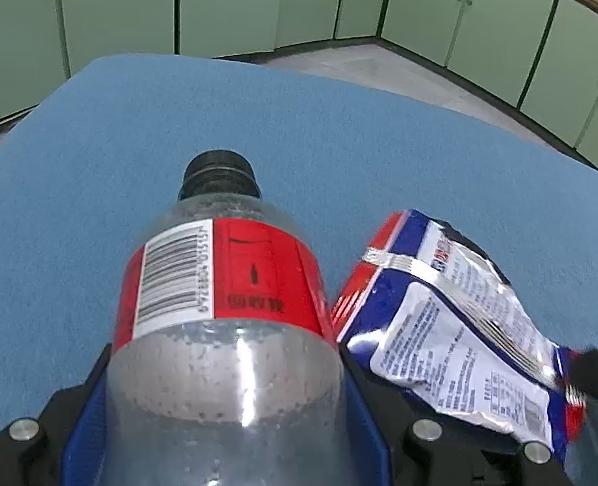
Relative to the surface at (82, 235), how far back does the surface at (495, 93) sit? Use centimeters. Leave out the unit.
165.4
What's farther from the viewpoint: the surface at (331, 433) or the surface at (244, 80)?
surface at (244, 80)
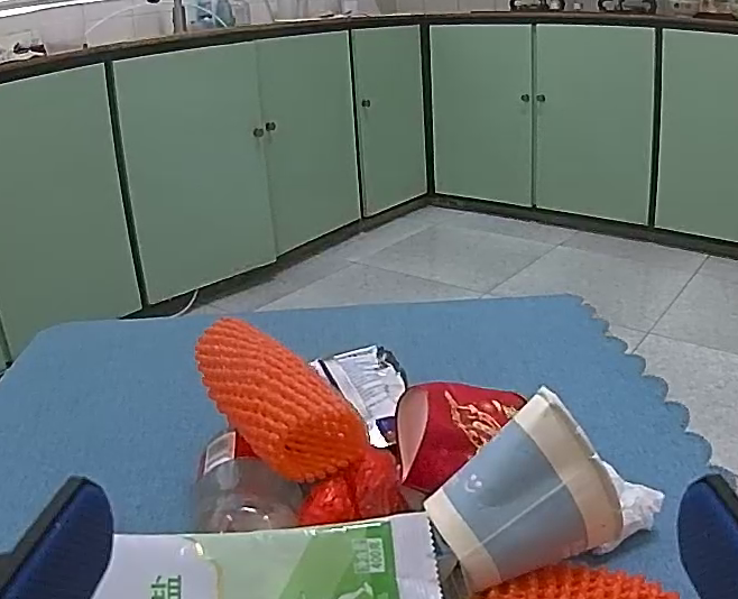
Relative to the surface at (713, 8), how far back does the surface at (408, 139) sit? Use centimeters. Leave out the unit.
63.7
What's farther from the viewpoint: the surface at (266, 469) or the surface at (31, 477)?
surface at (31, 477)
